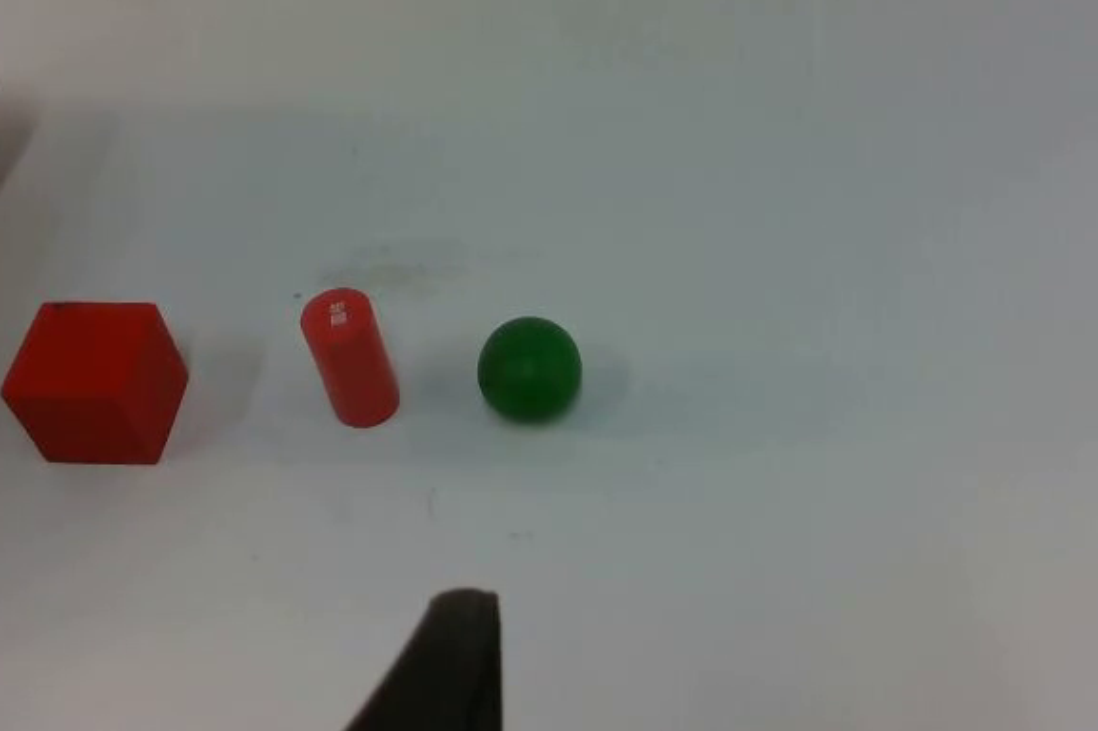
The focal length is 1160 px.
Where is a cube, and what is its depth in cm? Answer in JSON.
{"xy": [96, 381], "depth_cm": 45.5}
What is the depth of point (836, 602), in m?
0.422
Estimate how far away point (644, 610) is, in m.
0.426
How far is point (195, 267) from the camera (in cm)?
56.1
